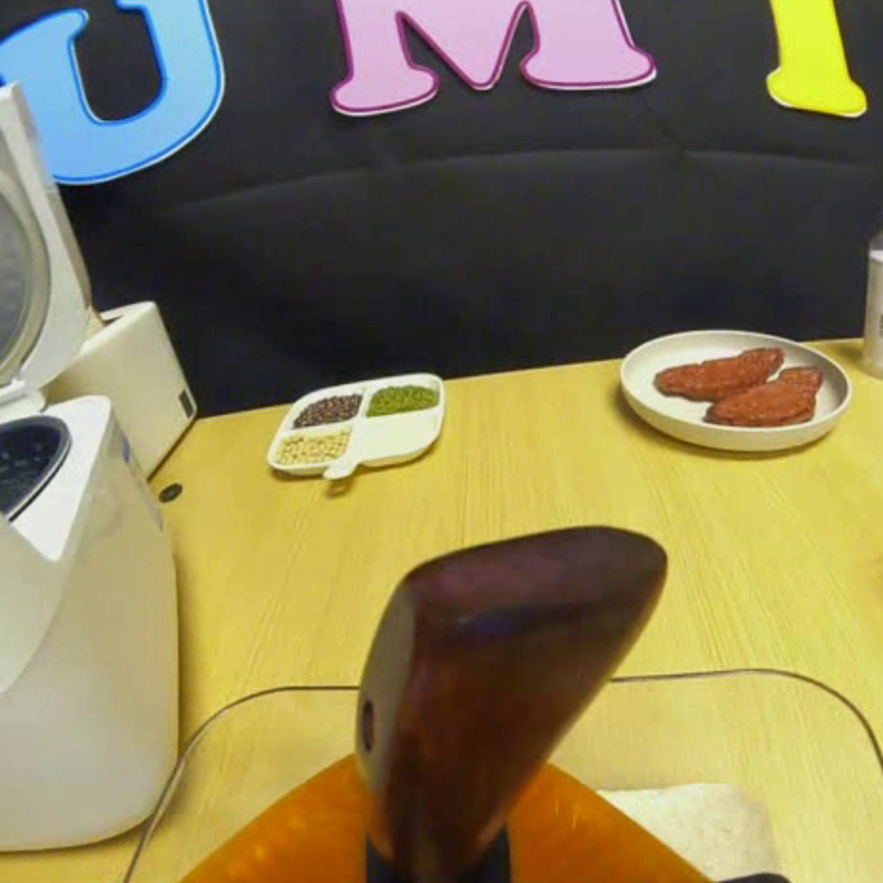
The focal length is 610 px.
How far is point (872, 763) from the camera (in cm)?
18.5
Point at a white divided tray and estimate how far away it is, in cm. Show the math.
Pixel: (381, 440)
Opposite edges: (269, 448), (445, 409)
Apparent size = √((445 - 269)² + (448 - 409)²) = 180 px
True size ≈ 16.4 cm
Depth = focal length · true size / apparent size = 610 · 16.4 / 180 = 55.6 cm
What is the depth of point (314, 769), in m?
0.256
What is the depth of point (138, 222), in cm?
60.1
